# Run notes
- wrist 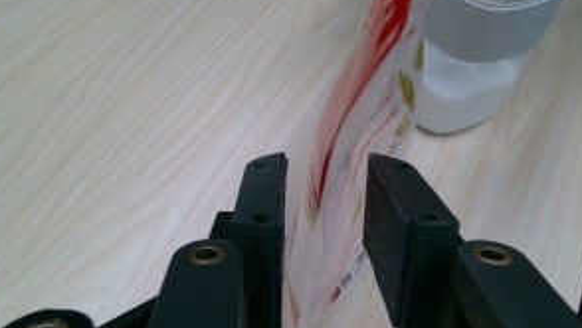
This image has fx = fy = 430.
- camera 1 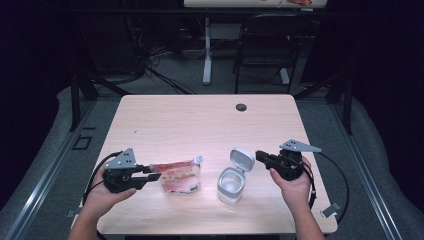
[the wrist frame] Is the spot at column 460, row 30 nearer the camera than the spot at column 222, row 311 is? No.
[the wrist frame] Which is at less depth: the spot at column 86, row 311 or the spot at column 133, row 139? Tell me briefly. Should be the spot at column 86, row 311.
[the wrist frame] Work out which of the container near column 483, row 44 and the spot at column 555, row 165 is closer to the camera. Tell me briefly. Pretty sure it's the container near column 483, row 44.
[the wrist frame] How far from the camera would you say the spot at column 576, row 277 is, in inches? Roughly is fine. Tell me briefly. Roughly 9 inches.
